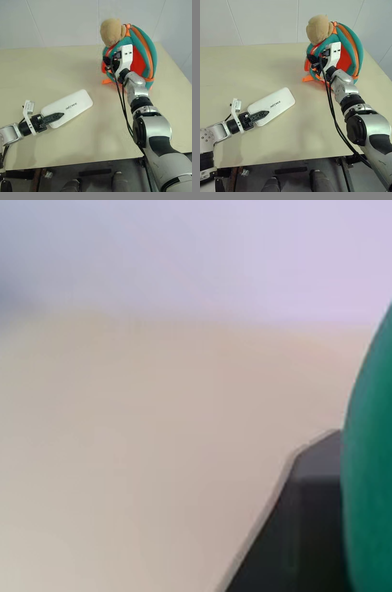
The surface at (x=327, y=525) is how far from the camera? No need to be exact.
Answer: 6 cm
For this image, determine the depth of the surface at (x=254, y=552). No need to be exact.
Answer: 6 cm
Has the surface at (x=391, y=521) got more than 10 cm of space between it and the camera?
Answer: nope
